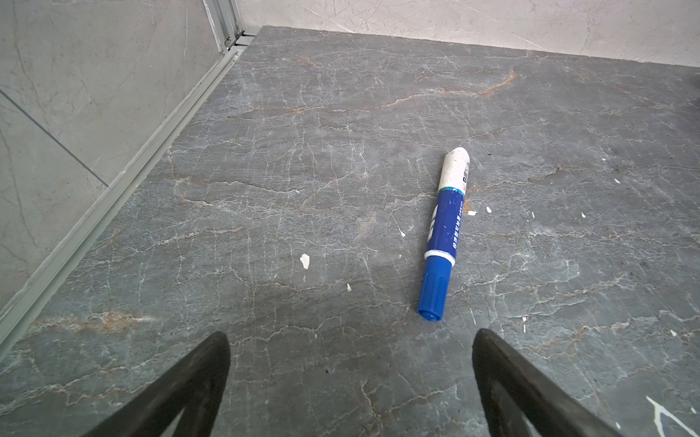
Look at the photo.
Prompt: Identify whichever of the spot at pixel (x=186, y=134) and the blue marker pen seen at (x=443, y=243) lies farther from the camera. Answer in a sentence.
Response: The spot at pixel (x=186, y=134) is further.

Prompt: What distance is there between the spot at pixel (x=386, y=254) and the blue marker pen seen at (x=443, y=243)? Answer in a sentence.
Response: That's roughly 3.8 cm.

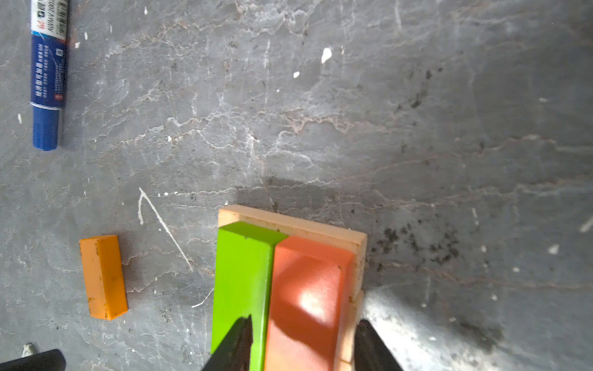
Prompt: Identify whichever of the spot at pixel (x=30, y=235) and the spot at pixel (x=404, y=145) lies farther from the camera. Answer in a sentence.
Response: The spot at pixel (x=30, y=235) is further.

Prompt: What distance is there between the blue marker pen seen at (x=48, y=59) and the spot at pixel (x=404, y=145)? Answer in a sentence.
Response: That's roughly 27.1 cm.

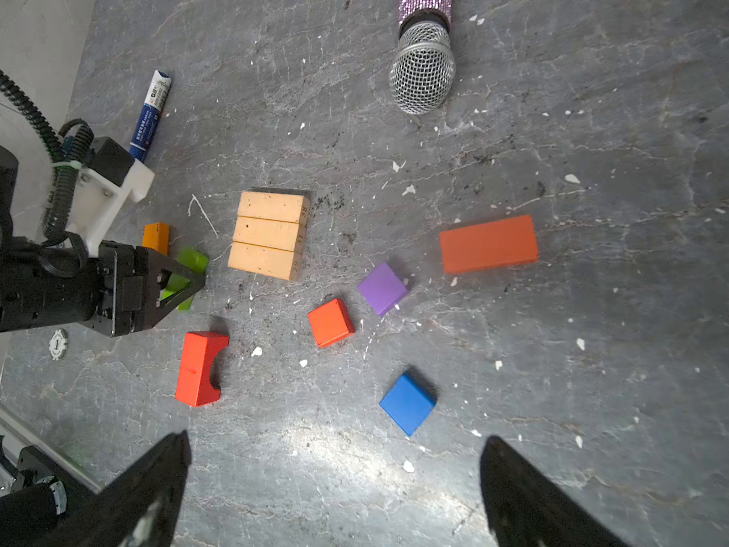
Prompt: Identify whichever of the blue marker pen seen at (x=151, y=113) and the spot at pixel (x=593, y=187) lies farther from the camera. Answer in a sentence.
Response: The blue marker pen seen at (x=151, y=113) is further.

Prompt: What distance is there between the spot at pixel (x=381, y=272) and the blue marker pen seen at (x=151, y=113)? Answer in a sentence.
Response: That's roughly 37.0 cm.

